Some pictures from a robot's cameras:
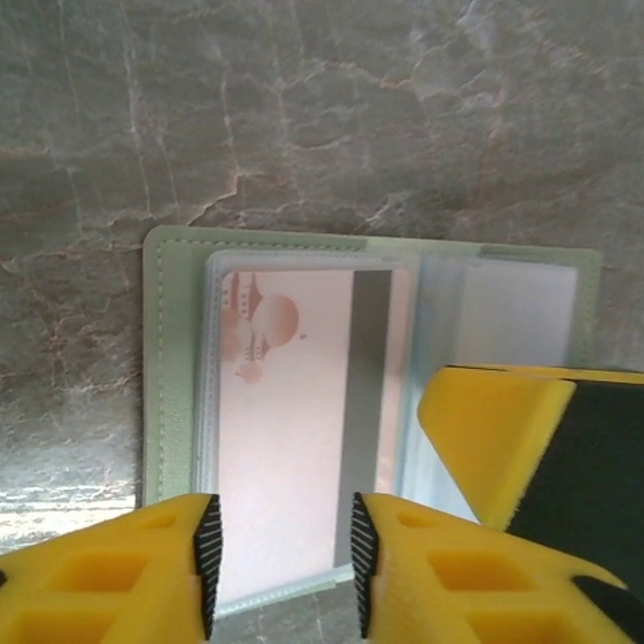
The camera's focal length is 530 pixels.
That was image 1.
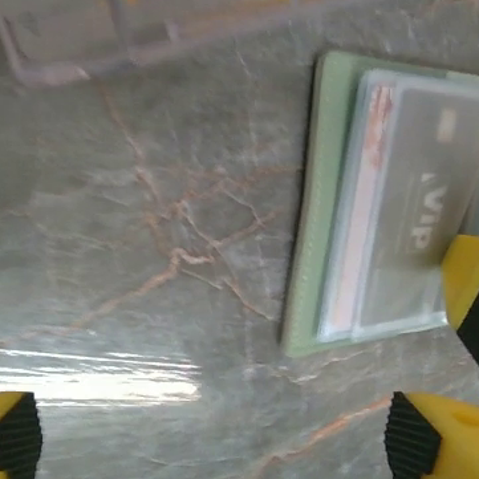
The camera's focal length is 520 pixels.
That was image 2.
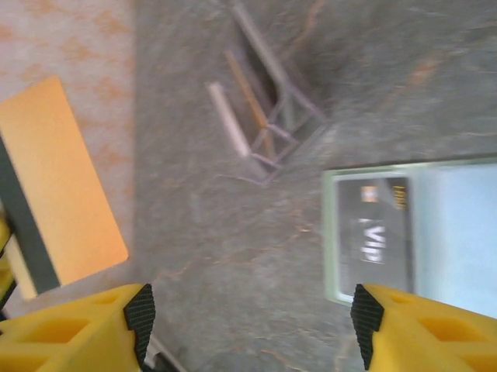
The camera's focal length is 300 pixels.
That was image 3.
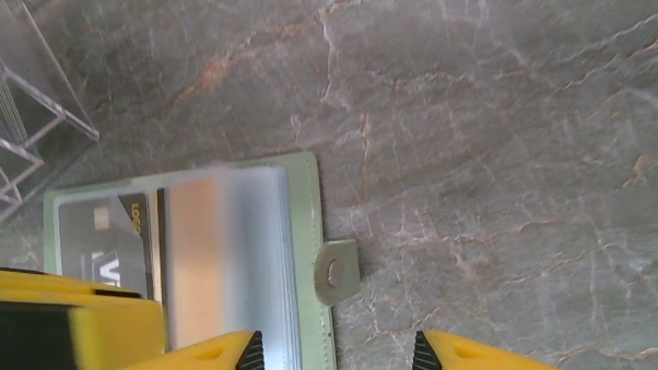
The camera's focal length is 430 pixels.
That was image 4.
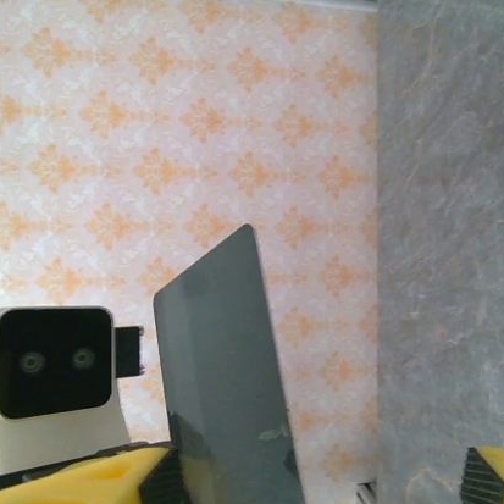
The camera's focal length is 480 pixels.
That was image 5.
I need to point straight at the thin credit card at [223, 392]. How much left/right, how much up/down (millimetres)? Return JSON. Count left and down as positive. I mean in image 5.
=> {"left_mm": 21, "down_mm": -9}
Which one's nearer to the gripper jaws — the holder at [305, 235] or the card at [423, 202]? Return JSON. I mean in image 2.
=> {"estimate": "holder"}
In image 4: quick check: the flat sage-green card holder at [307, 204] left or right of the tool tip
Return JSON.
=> {"estimate": "left"}
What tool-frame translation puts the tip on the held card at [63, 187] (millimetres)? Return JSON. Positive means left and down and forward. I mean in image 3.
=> {"left_mm": 82, "down_mm": -14, "forward_mm": 48}
